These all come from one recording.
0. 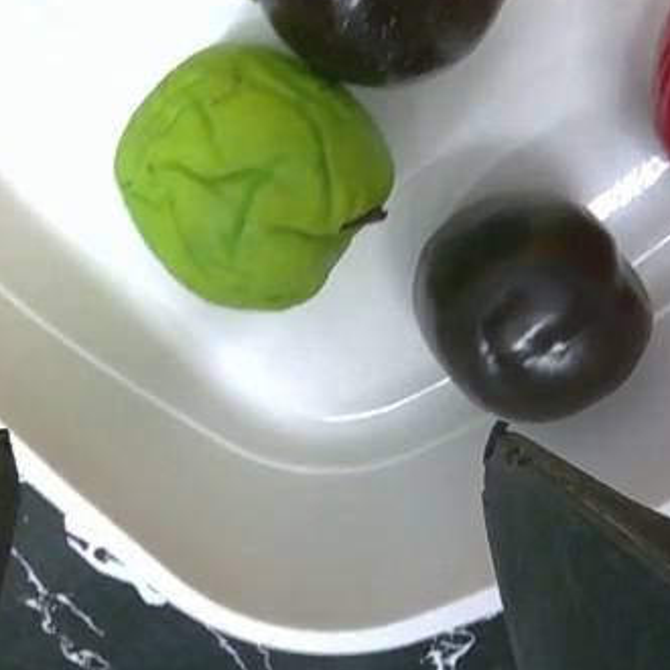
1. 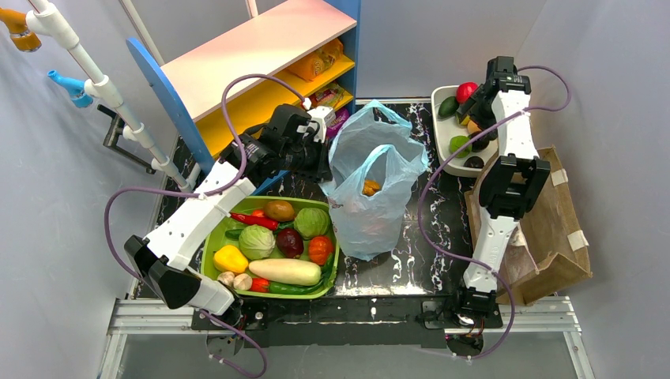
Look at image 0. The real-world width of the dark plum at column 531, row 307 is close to 5.4 cm.
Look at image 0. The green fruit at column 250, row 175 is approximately 6.4 cm in width.
